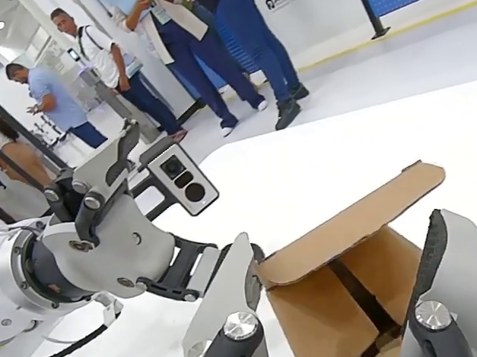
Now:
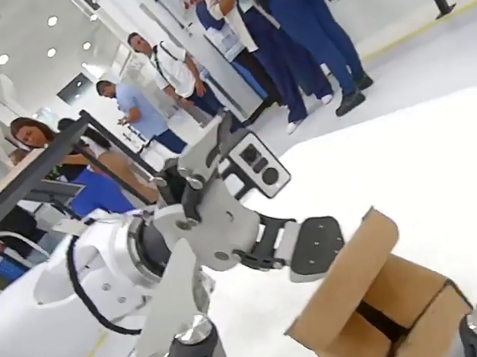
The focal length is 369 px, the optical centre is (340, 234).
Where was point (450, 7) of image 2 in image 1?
[385, 29]
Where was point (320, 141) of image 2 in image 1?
[248, 145]
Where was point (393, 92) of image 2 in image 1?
[328, 103]
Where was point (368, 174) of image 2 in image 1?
[295, 179]
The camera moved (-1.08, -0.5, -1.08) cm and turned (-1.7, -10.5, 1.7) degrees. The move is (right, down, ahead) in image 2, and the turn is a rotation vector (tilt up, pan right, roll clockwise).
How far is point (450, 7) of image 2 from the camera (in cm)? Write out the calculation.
In image 1: (385, 29)
Lens distortion: too large to triangulate
Estimated depth ≈ 280.2 cm
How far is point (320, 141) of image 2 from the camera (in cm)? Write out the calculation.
In image 1: (248, 145)
Lens distortion: small
Without the rotation = (248, 145) rotated by (1.7, 10.5, -1.7) degrees = (314, 138)
Shift in x = 314 - 320 = -6 px, too small to triangulate
Estimated depth ≈ 73.3 cm
